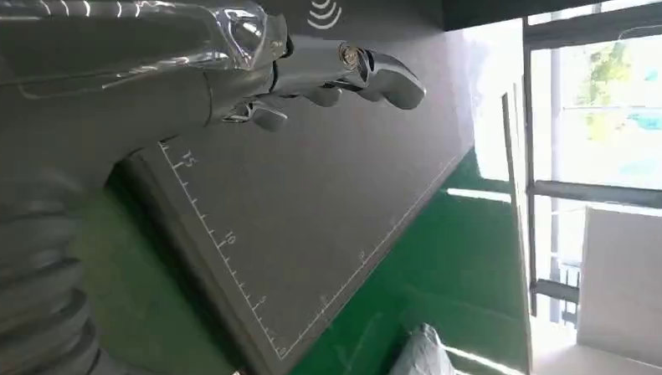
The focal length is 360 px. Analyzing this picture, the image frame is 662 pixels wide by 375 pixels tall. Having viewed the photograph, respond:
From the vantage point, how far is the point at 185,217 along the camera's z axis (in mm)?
172

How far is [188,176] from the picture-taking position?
171 millimetres

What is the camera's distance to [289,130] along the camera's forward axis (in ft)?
0.715

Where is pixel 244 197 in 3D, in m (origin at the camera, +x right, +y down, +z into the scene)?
(-0.047, 0.006, 0.197)

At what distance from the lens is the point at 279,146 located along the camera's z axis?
213mm

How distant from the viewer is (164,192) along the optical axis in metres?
0.163

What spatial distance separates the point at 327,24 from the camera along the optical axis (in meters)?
0.234

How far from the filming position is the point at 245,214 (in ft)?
0.648

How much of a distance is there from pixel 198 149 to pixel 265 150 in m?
0.041

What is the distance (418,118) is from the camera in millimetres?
337

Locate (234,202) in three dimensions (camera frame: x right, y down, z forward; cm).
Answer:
(-5.1, 0.8, 19.2)

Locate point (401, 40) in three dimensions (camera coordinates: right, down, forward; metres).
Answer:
(0.060, -0.126, 0.305)

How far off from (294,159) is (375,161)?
88 millimetres

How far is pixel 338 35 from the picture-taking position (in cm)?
24.3
